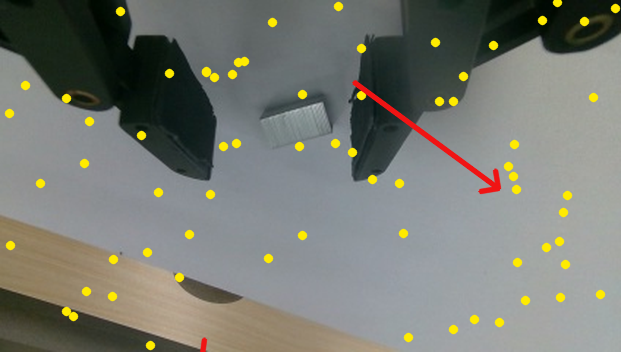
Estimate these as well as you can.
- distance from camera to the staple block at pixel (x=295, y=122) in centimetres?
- The staple block at pixel (x=295, y=122) sits about 11 centimetres away.
